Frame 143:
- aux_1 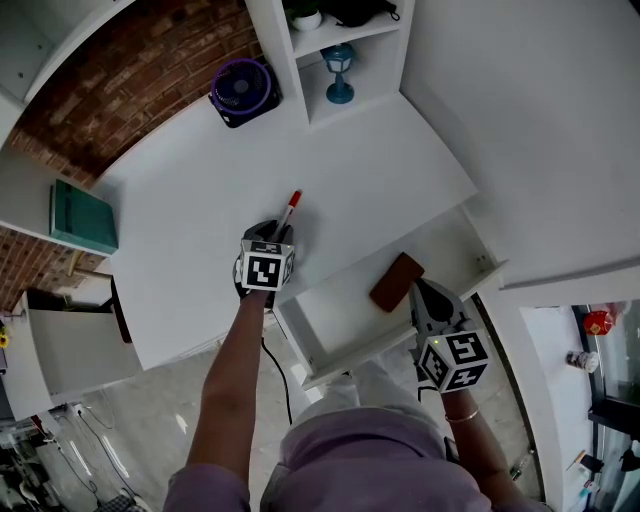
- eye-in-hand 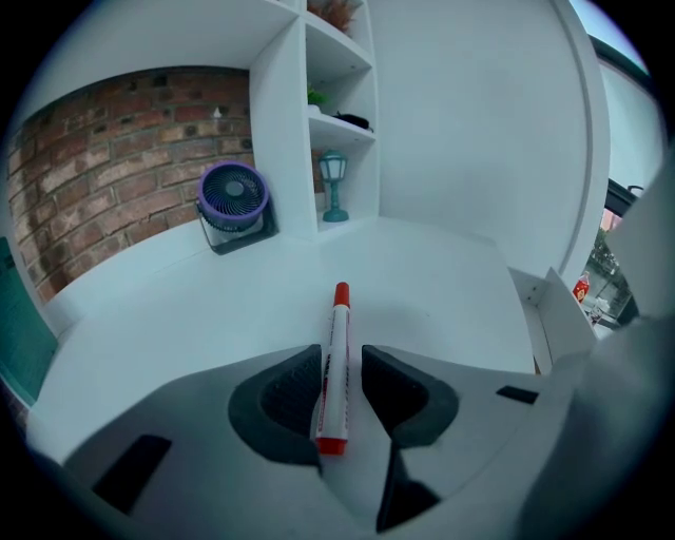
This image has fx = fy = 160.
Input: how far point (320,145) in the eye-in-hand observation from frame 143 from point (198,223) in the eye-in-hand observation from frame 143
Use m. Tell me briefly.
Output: About 0.418 meters, straight-line.
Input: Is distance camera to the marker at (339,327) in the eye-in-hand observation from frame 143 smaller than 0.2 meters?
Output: yes
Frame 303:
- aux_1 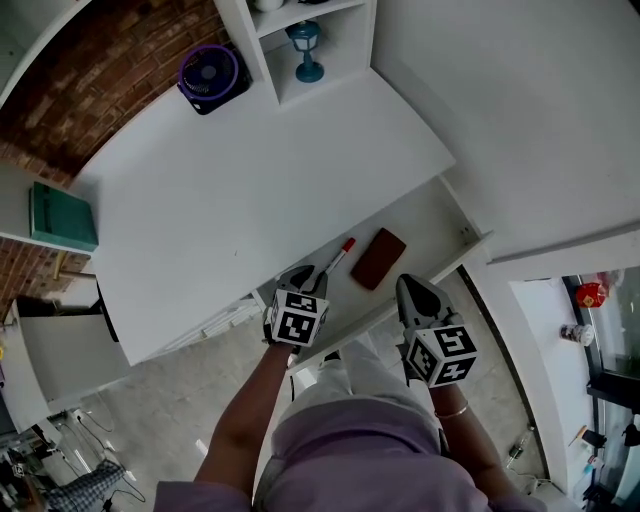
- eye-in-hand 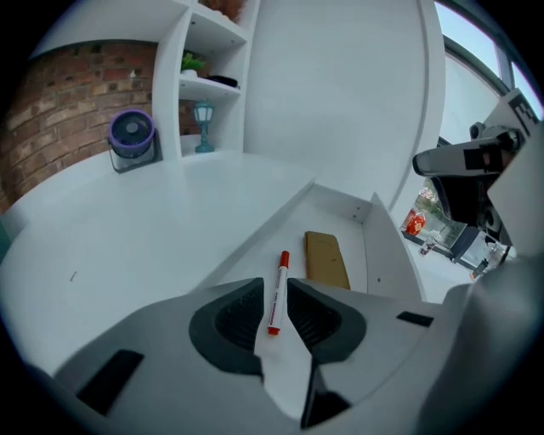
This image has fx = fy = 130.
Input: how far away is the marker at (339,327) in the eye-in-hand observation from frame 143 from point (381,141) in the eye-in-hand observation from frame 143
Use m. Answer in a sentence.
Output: That's roughly 0.700 meters.
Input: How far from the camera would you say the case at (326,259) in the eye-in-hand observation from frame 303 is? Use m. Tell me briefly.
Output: Estimated at 0.230 meters.
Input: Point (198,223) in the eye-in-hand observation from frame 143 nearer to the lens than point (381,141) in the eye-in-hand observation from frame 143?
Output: yes
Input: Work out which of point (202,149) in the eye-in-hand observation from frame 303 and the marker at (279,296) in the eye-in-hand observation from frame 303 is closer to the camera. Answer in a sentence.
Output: The nearer one is the marker at (279,296) in the eye-in-hand observation from frame 303.
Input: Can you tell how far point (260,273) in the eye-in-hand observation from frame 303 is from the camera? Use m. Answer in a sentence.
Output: It's about 0.212 meters away.
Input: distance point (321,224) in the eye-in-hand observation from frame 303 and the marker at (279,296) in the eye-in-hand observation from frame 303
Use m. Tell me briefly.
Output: 0.247 meters
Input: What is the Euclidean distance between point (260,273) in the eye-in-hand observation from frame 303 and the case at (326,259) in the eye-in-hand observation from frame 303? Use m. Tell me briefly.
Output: Approximately 0.127 meters.
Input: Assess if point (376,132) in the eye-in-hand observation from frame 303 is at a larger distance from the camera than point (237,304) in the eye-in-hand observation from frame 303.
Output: yes
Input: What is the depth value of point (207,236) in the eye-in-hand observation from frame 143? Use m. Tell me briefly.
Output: 0.279 meters or so.
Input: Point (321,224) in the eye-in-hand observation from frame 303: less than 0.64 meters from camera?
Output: yes
